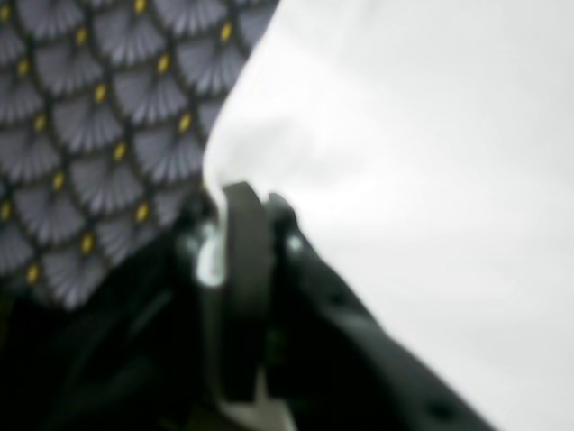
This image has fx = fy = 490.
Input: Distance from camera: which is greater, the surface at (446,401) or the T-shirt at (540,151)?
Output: the T-shirt at (540,151)
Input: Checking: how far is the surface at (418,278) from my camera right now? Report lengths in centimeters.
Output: 18.0 centimeters or so.
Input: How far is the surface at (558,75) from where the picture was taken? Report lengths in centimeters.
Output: Somewhere near 19.2 centimeters.
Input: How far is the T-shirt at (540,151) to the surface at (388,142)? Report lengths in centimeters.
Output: Straight line: 5.2 centimeters.
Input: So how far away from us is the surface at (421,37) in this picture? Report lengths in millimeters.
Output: I'd estimate 194 millimeters.
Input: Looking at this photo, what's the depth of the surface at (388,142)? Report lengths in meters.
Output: Roughly 0.189 meters.
